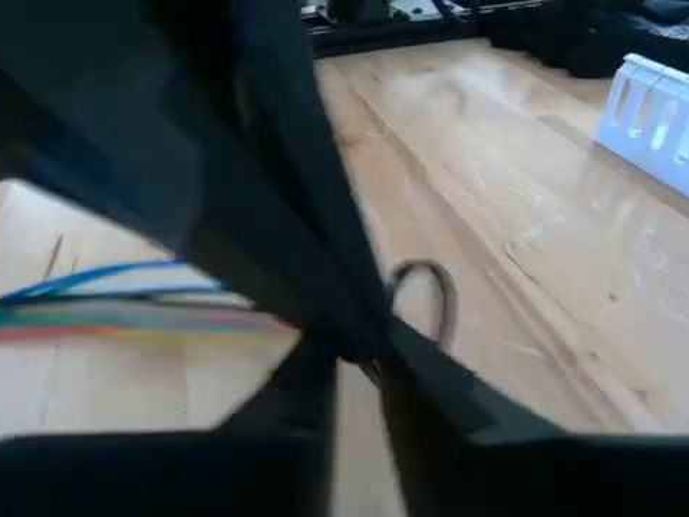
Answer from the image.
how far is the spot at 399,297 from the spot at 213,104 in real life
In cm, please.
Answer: Just about 13.1 centimetres.
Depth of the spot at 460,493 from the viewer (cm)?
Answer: 6.3 centimetres from the camera.
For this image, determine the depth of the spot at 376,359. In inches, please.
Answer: About 3.8 inches from the camera.
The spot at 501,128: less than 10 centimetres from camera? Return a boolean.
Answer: False
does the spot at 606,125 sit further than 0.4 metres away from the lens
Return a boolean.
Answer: False
